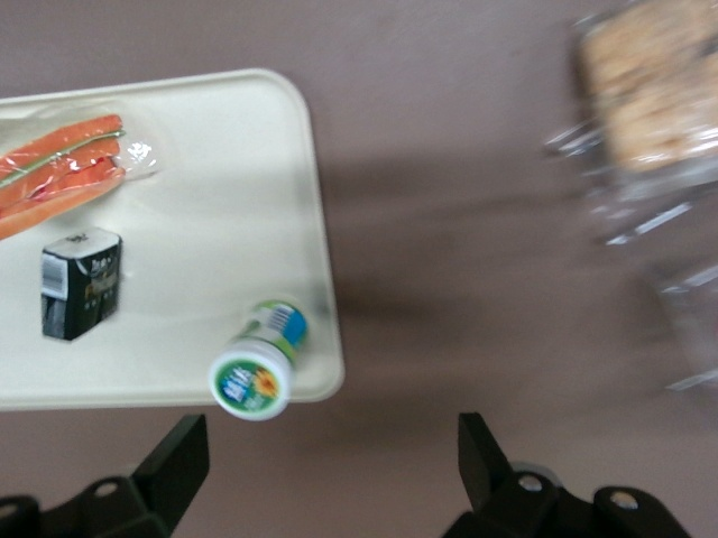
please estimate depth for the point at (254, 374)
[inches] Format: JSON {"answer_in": 10.8}
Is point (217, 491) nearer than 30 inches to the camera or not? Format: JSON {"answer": true}
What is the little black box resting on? It is resting on the pale tray.
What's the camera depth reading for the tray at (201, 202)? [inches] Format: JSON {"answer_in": 12.9}
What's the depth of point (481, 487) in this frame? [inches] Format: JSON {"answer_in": 4.4}
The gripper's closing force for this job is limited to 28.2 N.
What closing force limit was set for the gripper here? The closing force limit is 28.2 N.
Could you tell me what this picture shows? A pale tray holding a plastic-wrapped orange item, a small black box and a white-capped container sits on a brownish surface, with clear plastic packages to the right and black gripper fingers at the bottom.
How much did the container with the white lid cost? I can't tell its price from the photo.
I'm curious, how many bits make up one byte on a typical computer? Eight bits
